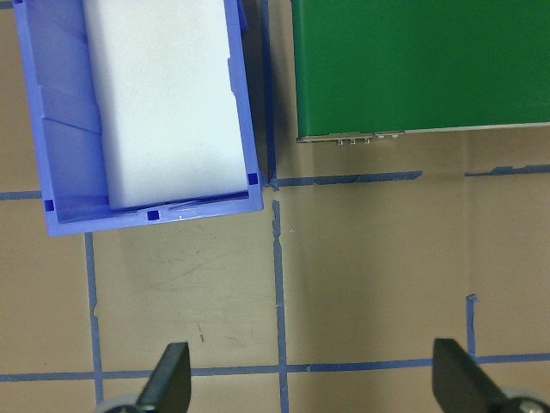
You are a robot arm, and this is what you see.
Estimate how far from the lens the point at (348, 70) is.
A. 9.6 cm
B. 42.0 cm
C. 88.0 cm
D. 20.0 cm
B. 42.0 cm

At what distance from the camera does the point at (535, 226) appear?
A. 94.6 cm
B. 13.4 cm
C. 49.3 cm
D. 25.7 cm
C. 49.3 cm

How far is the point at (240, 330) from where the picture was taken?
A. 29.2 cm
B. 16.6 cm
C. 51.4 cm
C. 51.4 cm

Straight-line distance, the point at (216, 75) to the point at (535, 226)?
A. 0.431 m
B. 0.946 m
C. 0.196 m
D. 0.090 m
A. 0.431 m

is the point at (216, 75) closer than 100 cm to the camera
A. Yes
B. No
A. Yes

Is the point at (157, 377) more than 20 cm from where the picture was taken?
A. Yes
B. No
B. No

